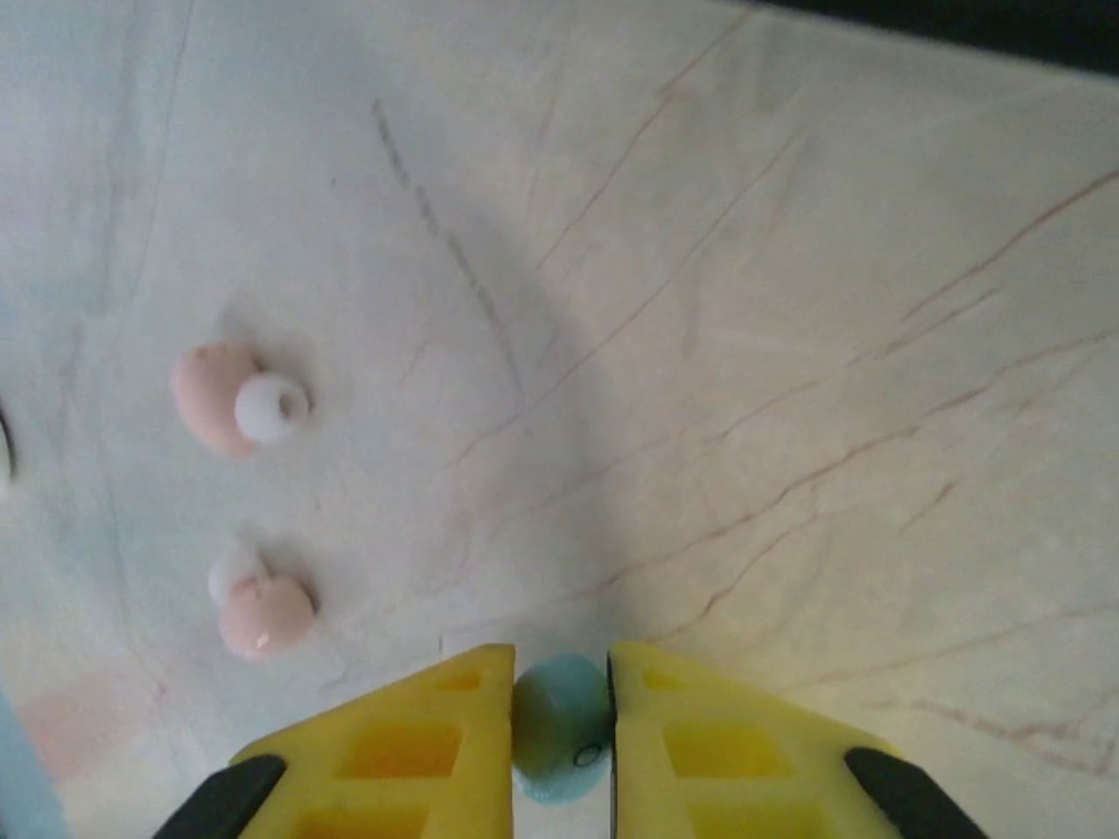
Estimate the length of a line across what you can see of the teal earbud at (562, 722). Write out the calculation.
Physical size ≈ 1.9 cm
Edges: (562, 654), (562, 803)
Size in pixels = 803 - 654 = 149 px
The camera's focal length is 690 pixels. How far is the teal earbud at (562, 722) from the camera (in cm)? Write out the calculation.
Distance from the camera = focal length * physical size / size in pixels = 690 * 1.9 / 149 = 8.8 cm
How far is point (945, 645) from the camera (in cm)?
7.2
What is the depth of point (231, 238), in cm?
12.5
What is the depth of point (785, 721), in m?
0.07
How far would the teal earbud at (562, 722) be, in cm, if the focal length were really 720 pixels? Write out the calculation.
Distance from the camera = focal length * physical size / size in pixels = 720 * 1.9 / 149 = 9.2 cm
